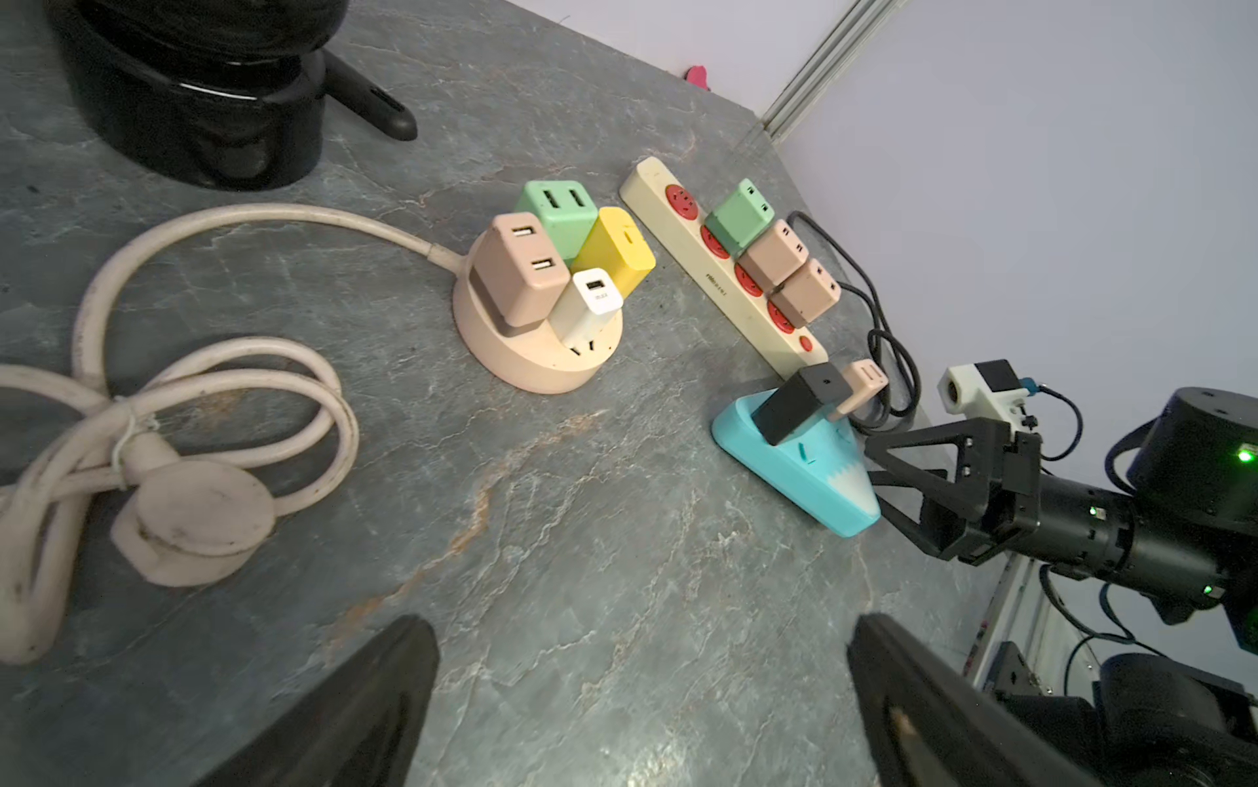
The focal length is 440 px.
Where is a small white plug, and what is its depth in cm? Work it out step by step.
Location: (591, 302)
Edges: (562, 343), (608, 273)
Apparent size = sqrt((608 - 562)**2 + (343 - 273)**2) = 84 px
Real size ~ 4.4 cm
Depth = focal length * real size / apparent size = 440 * 4.4 / 84 = 23.0 cm
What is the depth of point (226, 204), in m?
0.21
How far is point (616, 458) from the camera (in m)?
0.28
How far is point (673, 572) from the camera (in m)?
0.27
